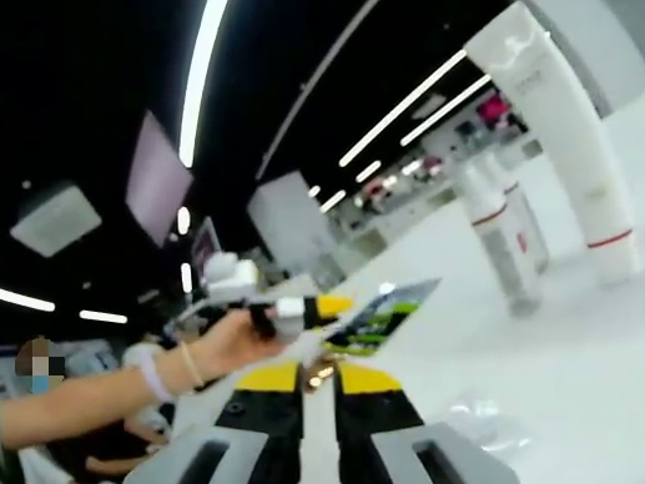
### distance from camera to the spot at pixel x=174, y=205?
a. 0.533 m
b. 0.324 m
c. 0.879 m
c.

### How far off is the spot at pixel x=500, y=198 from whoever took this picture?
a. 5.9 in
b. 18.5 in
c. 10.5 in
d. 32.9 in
a.

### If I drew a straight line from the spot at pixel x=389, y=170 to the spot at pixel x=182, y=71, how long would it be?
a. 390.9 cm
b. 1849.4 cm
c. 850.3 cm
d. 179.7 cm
a.

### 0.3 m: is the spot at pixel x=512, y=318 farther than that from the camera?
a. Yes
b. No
b.

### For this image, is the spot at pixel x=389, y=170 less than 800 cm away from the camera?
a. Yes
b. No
a.

